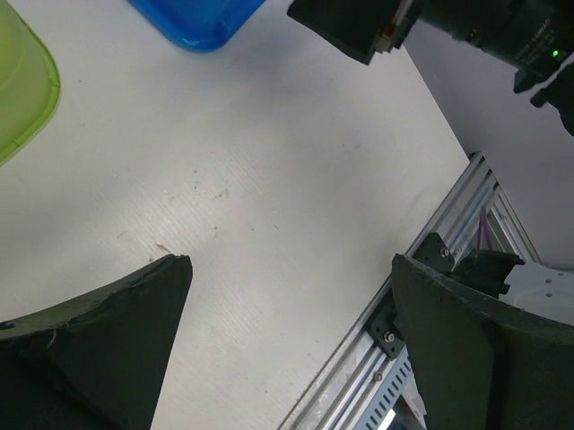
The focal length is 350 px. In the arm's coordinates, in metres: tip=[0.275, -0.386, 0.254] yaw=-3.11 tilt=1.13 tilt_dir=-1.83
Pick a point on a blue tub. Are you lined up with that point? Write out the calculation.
Blue tub: at (200, 26)
Going straight down, the gripper lands at: (168, 270)
Error right in the image ≈ 0.014 m
Error up in the image ≈ 0.264 m
Image right, in the arm's axes = (cos(yaw), sin(yaw)) = (cos(-3.11), sin(-3.11)) = (-1.000, -0.032)
Image up, in the arm's axes = (-sin(yaw), cos(yaw)) = (0.032, -1.000)
Move = error right × image right + error up × image up = 0.014 × (-1.000, -0.032) + 0.264 × (0.032, -1.000) = (-0.006, -0.264) m
New position = tip + move = (0.275, -0.386) + (-0.006, -0.264) = (0.269, -0.650) m
Length of the move = √((-0.006)² + (-0.264)²) = 0.264 m
Lined up (within 0.02 m)? 0.264 ≥ 0.02, so no
